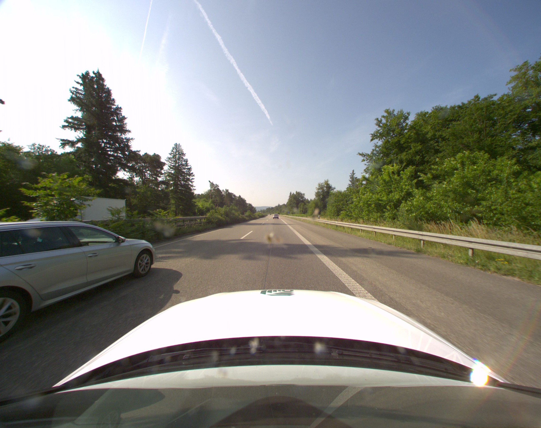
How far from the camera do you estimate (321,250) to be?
26.8 feet

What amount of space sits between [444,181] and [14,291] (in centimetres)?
1475

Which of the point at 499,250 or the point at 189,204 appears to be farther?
the point at 189,204

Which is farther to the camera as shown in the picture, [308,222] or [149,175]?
[149,175]

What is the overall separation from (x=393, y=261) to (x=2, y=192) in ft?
137

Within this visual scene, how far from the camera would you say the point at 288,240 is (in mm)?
11443

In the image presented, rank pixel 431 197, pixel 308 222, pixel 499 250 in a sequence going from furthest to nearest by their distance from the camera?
pixel 308 222 → pixel 431 197 → pixel 499 250

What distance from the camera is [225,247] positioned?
9337mm

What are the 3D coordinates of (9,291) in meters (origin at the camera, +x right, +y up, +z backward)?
(-3.36, -0.99, -2.57)

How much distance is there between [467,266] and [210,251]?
8448 millimetres

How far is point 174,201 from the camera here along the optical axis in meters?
73.3

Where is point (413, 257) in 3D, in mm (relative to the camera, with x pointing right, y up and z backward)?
(4695, -1469, -6813)

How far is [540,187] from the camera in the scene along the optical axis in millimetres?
6692

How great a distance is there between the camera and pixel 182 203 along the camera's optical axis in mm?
73194

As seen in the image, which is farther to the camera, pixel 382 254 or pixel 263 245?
pixel 263 245

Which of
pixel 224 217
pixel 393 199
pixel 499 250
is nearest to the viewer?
pixel 499 250

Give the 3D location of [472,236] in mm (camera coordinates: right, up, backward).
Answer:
(7156, -838, -7329)

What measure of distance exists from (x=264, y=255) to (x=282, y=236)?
637 cm

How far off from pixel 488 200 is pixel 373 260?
7.14 metres

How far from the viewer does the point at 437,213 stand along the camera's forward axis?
35.5ft

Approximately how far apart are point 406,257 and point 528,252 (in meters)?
2.61

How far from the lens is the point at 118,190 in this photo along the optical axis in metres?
40.9

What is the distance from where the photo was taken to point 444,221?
1071cm
